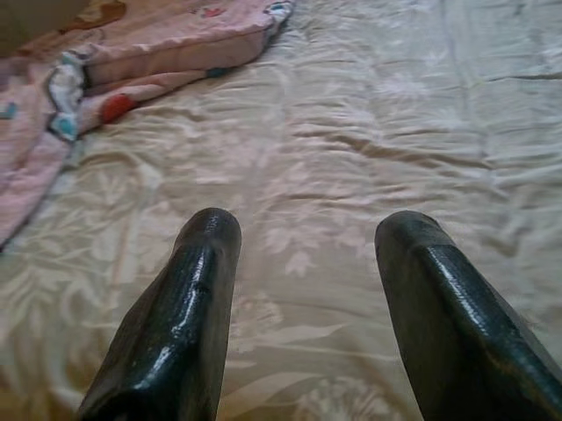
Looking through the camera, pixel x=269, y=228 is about 413 mm away.
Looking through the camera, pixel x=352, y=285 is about 348 mm away.
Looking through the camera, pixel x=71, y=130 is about 571 mm away.
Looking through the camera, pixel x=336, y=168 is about 468 mm away.
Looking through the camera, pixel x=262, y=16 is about 757 mm away.
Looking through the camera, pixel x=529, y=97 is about 512 mm away.
